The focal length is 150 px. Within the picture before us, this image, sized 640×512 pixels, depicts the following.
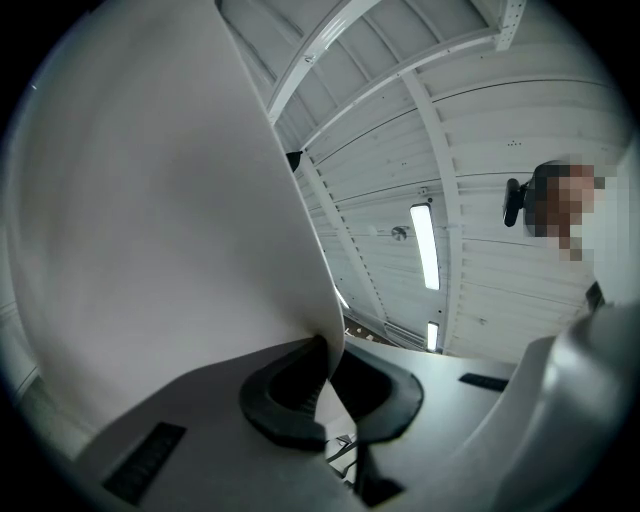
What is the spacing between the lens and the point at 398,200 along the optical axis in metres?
1.752

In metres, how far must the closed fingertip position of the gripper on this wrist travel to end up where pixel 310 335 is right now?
0.018

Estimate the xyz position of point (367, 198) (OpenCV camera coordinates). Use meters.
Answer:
(0.677, -0.857, 2.073)

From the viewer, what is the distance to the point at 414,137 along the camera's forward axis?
1119mm

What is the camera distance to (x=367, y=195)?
204.4 centimetres

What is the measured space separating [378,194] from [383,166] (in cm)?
39.3

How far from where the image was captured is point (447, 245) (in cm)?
132.4

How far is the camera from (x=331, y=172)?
7.259 ft

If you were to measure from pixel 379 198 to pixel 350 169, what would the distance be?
58.3 centimetres

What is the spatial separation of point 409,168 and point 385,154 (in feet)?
1.065

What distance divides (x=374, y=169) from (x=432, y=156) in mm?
735

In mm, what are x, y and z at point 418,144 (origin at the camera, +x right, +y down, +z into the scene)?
(966, -1121, 1141)

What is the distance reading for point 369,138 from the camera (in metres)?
1.469

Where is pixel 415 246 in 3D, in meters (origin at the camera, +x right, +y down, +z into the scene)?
(1.343, -0.152, 1.949)

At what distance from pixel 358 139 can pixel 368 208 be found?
38.52 inches

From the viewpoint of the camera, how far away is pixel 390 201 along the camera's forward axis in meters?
1.848

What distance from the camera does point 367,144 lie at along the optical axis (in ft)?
5.064

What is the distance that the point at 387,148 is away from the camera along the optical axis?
4.637 feet

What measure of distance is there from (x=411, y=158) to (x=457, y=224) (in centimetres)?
83.1
